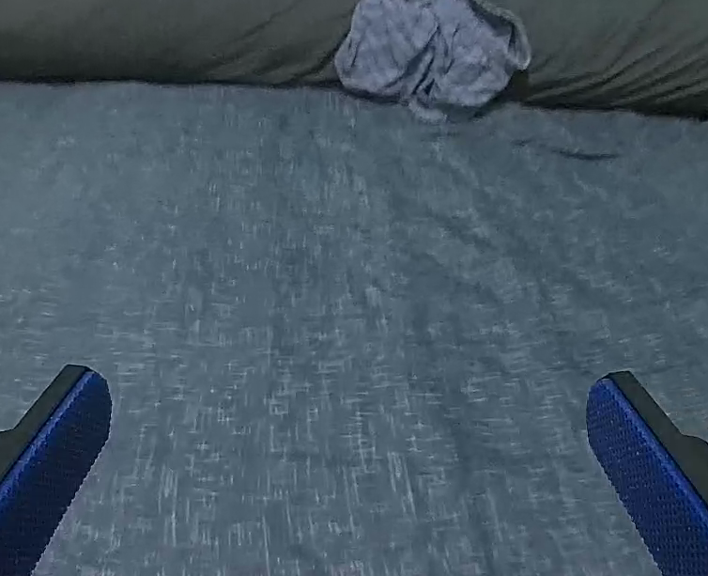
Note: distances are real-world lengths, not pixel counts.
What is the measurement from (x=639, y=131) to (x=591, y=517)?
536 millimetres

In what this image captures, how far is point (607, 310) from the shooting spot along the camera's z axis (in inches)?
17.55

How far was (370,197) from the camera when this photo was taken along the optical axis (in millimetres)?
519

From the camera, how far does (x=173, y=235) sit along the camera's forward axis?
449 mm

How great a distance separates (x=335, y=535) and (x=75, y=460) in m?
0.23

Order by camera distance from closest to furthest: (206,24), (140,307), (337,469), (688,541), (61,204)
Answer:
1. (688,541)
2. (337,469)
3. (140,307)
4. (61,204)
5. (206,24)

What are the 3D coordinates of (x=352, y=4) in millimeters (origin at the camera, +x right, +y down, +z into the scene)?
(-1, -323, 602)

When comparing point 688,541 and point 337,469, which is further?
point 337,469

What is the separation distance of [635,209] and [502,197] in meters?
0.15

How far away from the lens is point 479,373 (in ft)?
1.28

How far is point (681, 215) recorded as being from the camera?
0.55 metres

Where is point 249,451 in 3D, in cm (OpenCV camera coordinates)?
(-6.1, 9.8, 33.0)

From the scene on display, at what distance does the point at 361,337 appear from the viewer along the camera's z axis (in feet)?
1.32

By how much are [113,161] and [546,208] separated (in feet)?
1.38

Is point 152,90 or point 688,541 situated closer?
point 688,541

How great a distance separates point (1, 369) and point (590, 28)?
729 mm

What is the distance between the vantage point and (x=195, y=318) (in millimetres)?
396

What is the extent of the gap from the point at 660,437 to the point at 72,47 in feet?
2.21

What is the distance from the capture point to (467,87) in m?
0.64

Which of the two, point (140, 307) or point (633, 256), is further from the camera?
point (633, 256)

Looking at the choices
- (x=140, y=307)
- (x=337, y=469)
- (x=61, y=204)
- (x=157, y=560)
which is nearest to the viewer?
(x=157, y=560)

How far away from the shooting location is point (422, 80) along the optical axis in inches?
25.16

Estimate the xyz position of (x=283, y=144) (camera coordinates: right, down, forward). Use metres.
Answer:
(-0.070, -0.141, 0.553)
